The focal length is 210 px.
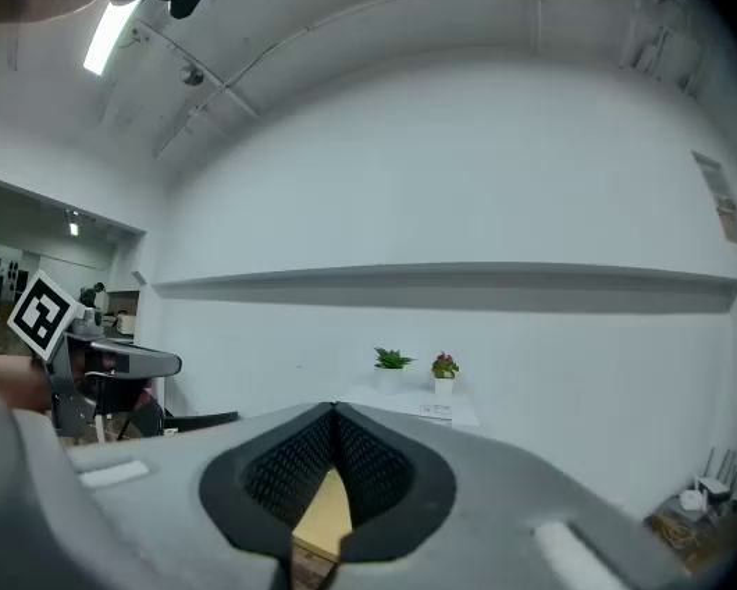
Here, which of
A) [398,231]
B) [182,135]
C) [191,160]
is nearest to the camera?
[398,231]

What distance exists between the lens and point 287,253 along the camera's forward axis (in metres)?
1.019

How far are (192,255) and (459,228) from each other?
1.920m

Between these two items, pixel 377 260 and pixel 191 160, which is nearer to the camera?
pixel 377 260

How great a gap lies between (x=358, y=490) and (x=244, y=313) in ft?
4.800

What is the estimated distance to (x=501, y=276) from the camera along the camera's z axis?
33.09 inches

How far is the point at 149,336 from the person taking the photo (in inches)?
66.15

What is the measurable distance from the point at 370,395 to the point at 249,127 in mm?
2416

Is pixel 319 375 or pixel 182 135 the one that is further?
pixel 182 135

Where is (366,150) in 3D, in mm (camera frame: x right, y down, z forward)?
(6, -757, 992)

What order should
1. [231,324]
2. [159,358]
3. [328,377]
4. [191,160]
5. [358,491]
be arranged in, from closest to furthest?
[358,491] < [159,358] < [328,377] < [231,324] < [191,160]

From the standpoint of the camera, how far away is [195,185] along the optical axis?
1.678 metres

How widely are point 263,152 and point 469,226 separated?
153.9 centimetres

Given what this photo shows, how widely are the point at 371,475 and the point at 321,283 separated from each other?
107.9cm

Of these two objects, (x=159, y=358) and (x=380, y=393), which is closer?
(x=159, y=358)

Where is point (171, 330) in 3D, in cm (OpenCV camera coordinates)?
(-204.3, 36.5, 162.3)

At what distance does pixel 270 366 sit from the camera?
1.128m

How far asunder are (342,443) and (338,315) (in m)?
0.967

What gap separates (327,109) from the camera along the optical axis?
1.180 metres

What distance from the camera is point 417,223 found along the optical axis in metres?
0.833

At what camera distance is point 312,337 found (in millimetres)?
1072

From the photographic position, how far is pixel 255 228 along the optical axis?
3.773ft

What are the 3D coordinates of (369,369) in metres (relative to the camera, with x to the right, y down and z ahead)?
(0.008, 0.347, 0.948)
